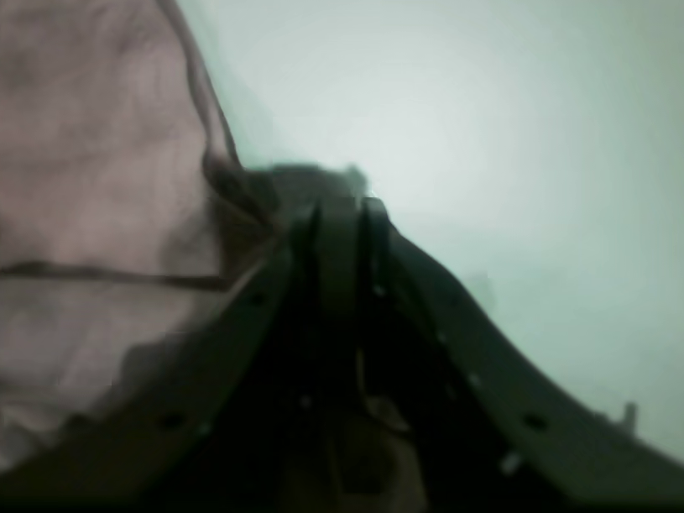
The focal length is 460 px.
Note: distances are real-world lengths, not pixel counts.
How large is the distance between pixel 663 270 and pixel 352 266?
8.2cm

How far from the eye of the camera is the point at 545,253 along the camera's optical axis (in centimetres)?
11.2

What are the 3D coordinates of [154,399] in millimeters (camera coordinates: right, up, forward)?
(-24, -19, 63)

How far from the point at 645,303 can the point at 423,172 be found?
0.225 feet

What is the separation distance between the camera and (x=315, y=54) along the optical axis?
0.103 metres

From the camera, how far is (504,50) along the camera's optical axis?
101 millimetres

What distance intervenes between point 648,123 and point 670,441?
9.0cm

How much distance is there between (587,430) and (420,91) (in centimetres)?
7.8

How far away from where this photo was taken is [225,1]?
10.3cm

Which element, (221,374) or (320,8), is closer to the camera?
(221,374)

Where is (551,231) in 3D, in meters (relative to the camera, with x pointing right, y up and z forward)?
(0.052, 0.006, 0.110)

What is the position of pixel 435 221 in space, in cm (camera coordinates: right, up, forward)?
(2.3, 0.9, 11.1)

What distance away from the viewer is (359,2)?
0.330ft

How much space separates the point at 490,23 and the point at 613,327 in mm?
82

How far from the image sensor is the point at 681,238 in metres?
0.110

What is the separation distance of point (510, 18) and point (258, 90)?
5.9 cm

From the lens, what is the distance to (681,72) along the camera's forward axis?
0.101m

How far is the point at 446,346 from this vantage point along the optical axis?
0.070 metres

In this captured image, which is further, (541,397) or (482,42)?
(482,42)

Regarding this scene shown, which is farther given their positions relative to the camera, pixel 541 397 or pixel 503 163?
pixel 503 163

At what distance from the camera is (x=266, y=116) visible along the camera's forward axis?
0.351ft
